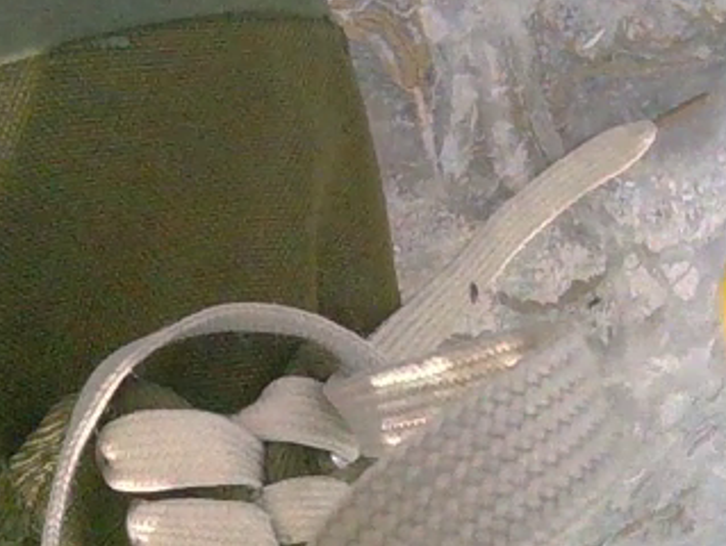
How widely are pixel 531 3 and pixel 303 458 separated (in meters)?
0.159

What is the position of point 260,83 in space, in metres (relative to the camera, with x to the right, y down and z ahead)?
(-0.017, -0.031, 0.147)

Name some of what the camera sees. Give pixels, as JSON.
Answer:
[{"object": "laces", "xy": [208, 483]}]

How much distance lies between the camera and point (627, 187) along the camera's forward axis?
26.0 centimetres

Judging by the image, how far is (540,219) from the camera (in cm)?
23.3

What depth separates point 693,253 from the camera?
0.276 metres

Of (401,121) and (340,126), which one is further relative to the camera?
(401,121)

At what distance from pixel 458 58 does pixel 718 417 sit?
143mm

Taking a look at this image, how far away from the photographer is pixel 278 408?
0.120 metres

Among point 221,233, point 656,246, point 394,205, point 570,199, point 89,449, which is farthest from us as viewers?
point 656,246

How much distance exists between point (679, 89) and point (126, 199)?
0.193 m

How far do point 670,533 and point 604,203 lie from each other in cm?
10.2

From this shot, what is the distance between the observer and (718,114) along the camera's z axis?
0.925ft

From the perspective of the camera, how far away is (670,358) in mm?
270

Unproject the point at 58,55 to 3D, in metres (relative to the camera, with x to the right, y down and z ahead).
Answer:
(-0.045, -0.032, 0.130)

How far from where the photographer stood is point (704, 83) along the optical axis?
0.278 meters

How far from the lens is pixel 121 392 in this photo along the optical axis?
0.382ft

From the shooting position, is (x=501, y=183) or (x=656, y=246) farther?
(x=656, y=246)
